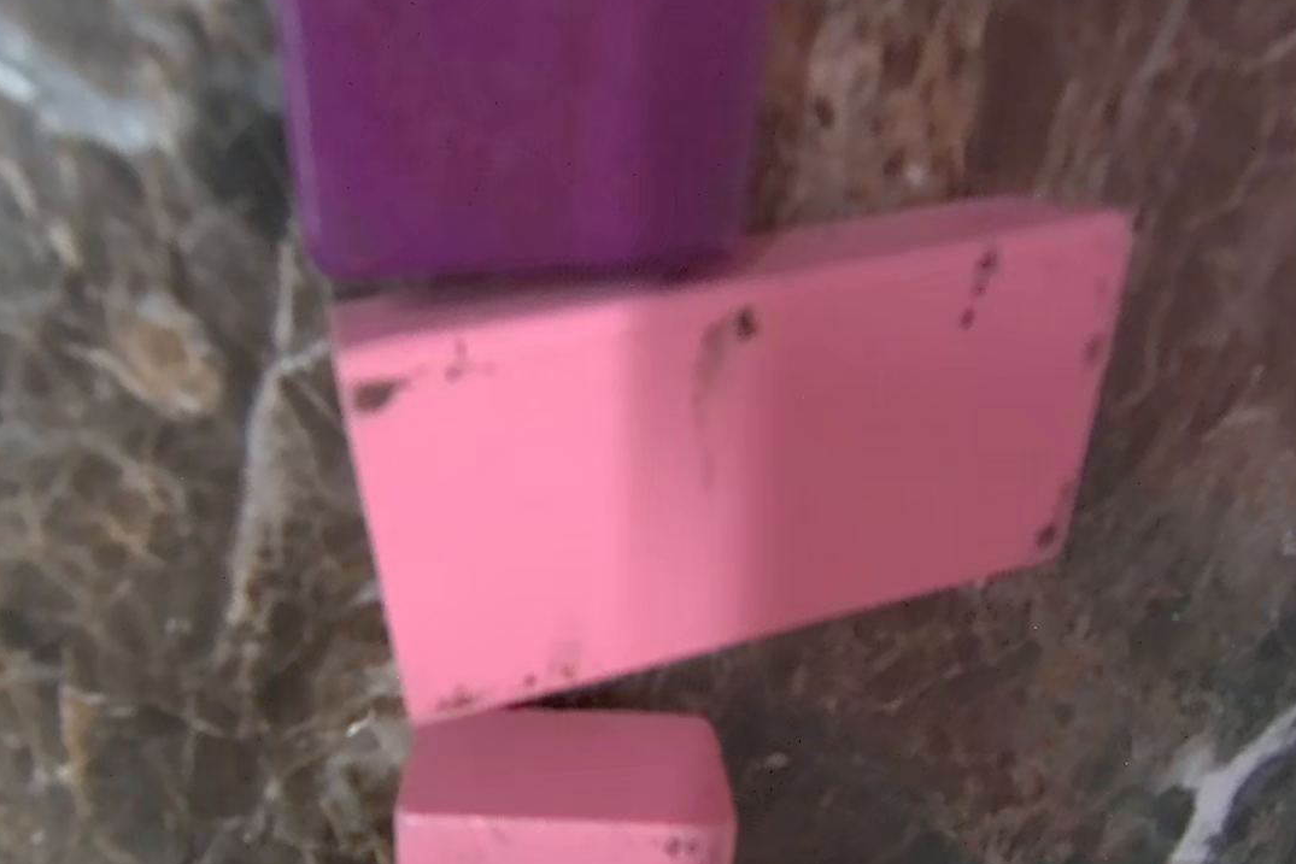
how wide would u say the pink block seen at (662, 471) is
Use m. 0.03
